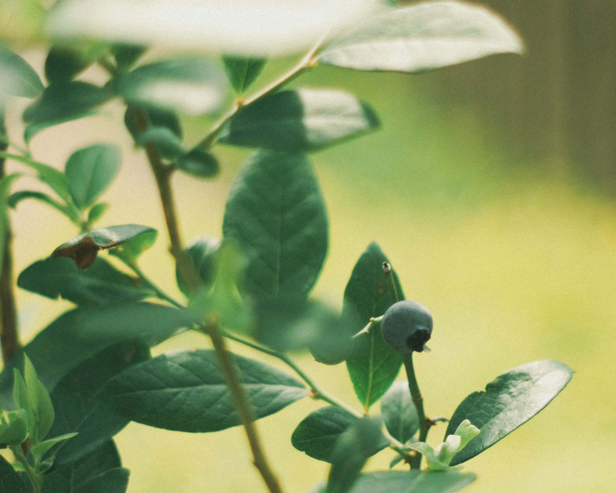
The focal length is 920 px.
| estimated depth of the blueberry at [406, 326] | 21.4 cm |
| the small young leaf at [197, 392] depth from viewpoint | 22.7 cm |
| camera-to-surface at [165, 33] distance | 15.0 cm |
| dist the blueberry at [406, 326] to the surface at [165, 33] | 9.5 cm |
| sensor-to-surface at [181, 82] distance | 17.1 cm |
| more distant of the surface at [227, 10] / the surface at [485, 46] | The surface at [485, 46] |
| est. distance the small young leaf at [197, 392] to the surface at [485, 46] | 10.7 cm |
